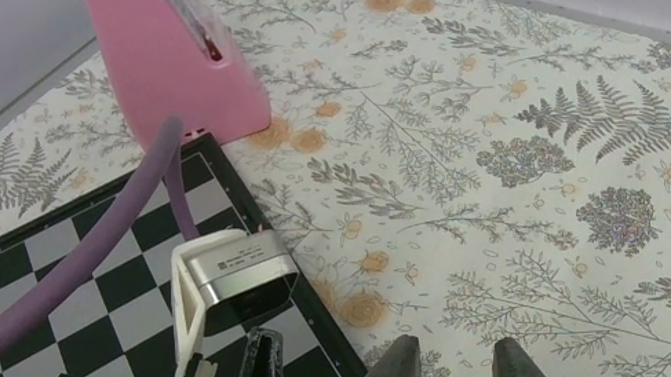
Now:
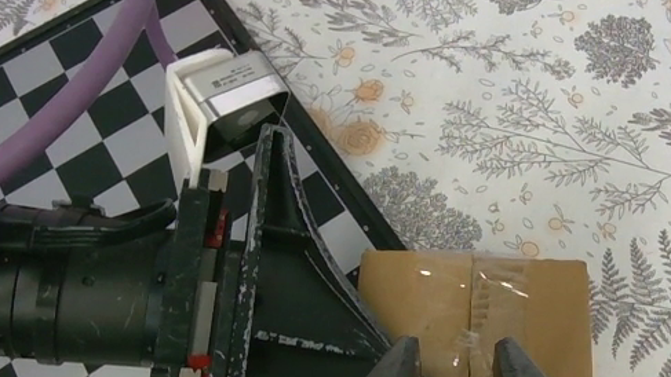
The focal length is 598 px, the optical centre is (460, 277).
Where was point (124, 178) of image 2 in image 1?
[124, 352]
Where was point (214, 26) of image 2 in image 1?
[228, 203]
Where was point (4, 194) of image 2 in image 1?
[3, 369]
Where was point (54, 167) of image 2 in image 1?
[57, 340]
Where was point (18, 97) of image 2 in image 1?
[34, 271]
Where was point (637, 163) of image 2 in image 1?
[645, 333]
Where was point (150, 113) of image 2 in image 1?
[158, 287]
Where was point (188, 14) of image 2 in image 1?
[207, 190]
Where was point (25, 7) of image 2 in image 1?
[56, 185]
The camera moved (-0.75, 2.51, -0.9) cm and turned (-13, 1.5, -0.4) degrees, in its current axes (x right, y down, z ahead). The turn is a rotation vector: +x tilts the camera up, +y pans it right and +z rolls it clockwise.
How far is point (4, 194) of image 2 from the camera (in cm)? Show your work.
Same point in image 1: (3, 369)
Lens distortion: too large to triangulate
Depth by eye: about 38.9 cm
